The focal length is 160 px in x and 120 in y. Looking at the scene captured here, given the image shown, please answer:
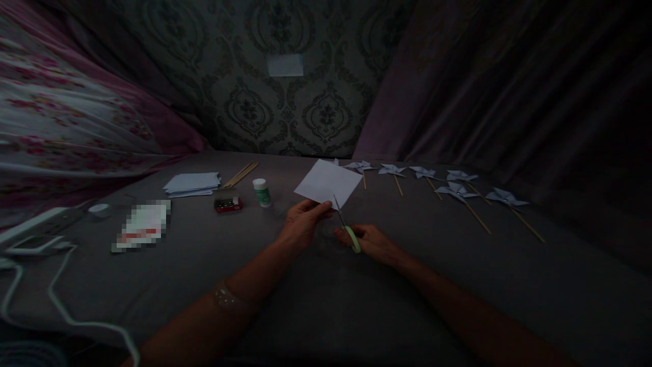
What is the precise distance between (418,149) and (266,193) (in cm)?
67.9

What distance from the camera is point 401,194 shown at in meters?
0.502

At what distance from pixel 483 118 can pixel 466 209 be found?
0.472 meters

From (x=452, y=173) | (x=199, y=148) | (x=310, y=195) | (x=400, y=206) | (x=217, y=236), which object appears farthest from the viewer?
(x=199, y=148)

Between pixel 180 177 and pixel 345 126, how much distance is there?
0.680 metres

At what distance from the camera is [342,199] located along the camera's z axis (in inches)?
12.08

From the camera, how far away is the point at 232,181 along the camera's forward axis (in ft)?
1.709

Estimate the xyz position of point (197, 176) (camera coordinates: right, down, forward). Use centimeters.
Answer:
(-39.6, -4.8, 52.5)

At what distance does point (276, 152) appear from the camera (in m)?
0.880

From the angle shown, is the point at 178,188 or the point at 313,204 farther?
the point at 178,188

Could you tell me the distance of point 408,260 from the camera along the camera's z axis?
241 mm

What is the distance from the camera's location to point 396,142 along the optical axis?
2.203ft

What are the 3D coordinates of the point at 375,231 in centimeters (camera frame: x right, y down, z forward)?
(9.3, 9.8, 27.6)

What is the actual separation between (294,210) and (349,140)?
64.0cm

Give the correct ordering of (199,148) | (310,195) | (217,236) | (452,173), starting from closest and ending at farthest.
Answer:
(310,195) < (217,236) < (452,173) < (199,148)

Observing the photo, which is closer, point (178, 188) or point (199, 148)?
point (178, 188)

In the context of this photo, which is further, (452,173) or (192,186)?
(452,173)

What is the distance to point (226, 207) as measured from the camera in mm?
397

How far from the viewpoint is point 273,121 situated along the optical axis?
2.477ft

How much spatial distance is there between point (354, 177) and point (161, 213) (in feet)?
1.350

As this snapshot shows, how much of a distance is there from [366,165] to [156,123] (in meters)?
0.763

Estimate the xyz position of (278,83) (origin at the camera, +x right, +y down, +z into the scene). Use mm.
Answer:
(-167, -536, 638)

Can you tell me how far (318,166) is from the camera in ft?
1.077
